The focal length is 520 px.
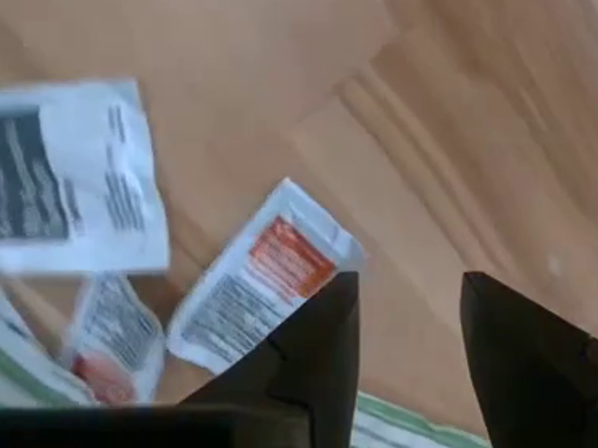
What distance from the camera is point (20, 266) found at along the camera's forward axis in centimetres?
15.8

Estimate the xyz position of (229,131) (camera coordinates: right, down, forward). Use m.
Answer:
(-0.017, -0.024, 0.135)

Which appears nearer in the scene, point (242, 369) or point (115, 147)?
point (242, 369)

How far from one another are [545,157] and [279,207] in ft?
0.227

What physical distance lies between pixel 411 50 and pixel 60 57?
86mm

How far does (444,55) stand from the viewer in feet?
0.392

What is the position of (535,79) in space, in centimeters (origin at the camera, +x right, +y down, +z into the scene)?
(5.7, -3.4, 11.8)

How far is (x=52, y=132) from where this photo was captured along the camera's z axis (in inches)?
5.52

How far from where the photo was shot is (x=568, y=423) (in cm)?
5.9

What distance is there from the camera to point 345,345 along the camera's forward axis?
0.082 meters

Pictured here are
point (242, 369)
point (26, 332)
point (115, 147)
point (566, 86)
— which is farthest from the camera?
point (26, 332)

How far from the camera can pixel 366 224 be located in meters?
0.138

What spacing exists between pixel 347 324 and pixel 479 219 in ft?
0.213

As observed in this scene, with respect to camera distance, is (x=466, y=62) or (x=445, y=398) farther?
(x=445, y=398)

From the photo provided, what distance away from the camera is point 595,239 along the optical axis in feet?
0.423

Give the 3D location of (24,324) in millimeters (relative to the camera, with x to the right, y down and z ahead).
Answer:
(-80, 29, 166)

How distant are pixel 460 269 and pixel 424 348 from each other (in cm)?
2.7

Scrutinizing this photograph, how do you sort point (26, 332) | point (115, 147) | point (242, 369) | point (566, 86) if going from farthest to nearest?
point (26, 332) → point (115, 147) → point (566, 86) → point (242, 369)

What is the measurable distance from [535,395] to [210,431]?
0.162 ft

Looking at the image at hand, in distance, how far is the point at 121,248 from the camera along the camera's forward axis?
14.9cm

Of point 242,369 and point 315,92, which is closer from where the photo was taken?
point 242,369

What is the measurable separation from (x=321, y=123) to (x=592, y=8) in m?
0.069

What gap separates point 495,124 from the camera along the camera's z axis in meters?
0.123
